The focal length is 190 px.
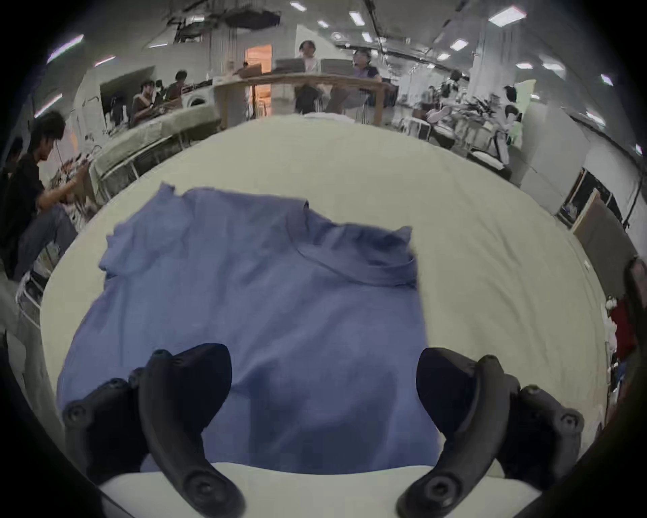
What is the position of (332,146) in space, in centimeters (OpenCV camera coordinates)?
(2.2, -28.7, 43.5)

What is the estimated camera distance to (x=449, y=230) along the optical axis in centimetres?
24.7

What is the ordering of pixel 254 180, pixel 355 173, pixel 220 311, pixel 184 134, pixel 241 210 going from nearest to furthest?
pixel 220 311 < pixel 241 210 < pixel 254 180 < pixel 355 173 < pixel 184 134

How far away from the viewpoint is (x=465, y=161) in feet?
1.93

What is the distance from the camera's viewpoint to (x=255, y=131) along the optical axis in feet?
1.77

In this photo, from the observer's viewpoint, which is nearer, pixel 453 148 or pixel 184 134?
pixel 184 134

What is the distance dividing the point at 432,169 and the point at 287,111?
5.34m

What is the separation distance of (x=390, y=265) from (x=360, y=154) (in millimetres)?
353

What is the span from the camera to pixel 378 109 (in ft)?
3.89

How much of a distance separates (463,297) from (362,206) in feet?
0.58

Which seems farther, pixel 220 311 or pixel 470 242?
pixel 470 242

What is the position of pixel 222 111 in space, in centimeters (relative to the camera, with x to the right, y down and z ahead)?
(-107.8, -157.5, 144.5)

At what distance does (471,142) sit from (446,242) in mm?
3855

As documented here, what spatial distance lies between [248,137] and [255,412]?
65.4cm

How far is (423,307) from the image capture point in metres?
0.16

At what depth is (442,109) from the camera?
84.36 inches

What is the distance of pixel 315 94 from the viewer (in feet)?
5.61

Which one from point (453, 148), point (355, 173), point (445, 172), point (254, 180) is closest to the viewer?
point (254, 180)

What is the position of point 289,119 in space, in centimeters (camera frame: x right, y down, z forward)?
(-15.1, -61.2, 68.6)

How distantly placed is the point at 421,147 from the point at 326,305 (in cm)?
70.0

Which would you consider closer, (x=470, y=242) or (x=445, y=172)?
(x=470, y=242)

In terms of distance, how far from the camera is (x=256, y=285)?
0.533 feet

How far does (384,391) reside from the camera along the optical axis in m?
0.11
